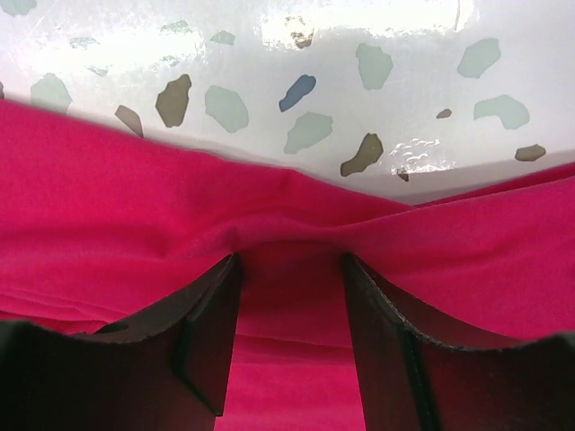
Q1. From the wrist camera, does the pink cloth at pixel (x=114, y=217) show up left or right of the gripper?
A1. left

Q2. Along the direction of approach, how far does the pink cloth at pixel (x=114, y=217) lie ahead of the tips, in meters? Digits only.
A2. 0.013

